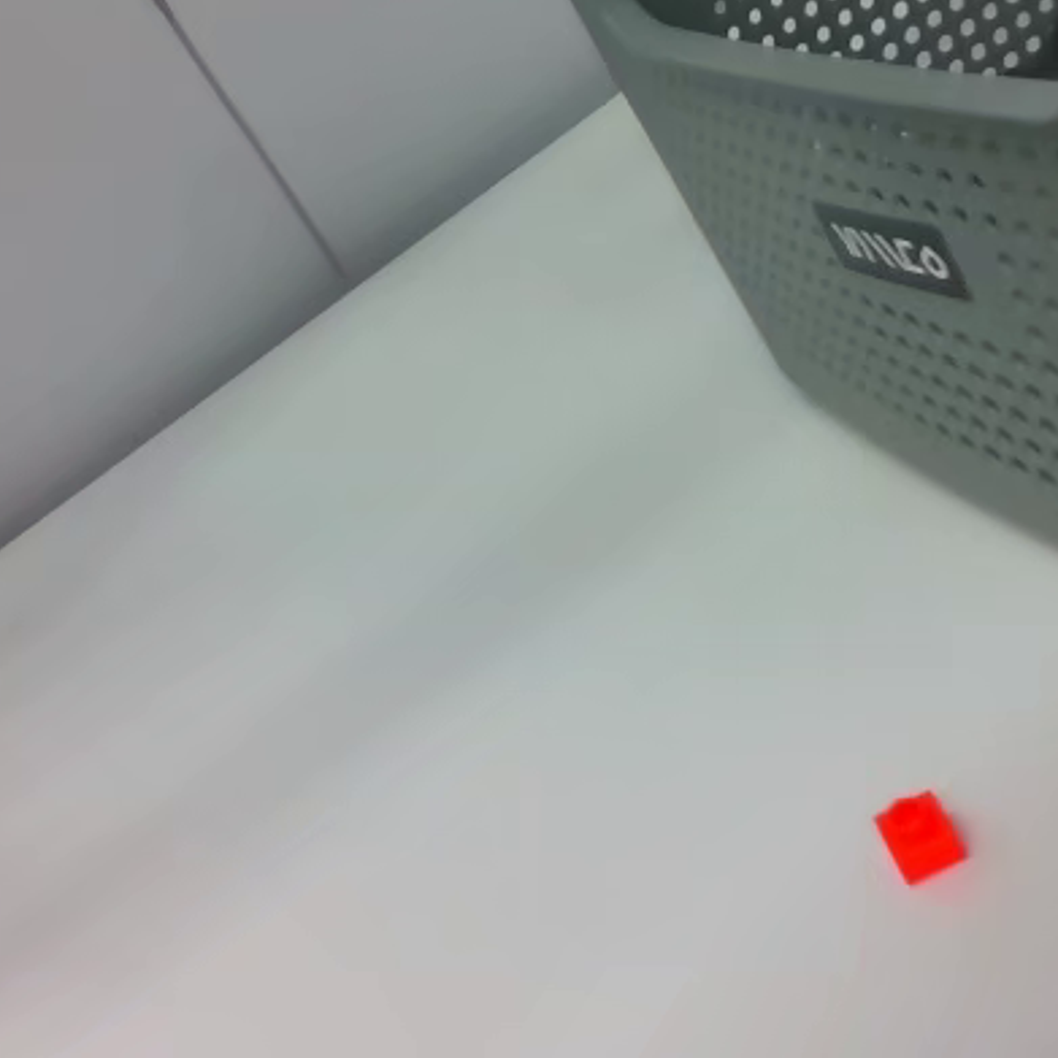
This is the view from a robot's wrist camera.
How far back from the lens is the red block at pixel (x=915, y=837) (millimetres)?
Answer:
Close to 389 millimetres.
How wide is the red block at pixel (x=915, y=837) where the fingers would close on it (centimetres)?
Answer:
Close to 1.7 centimetres.
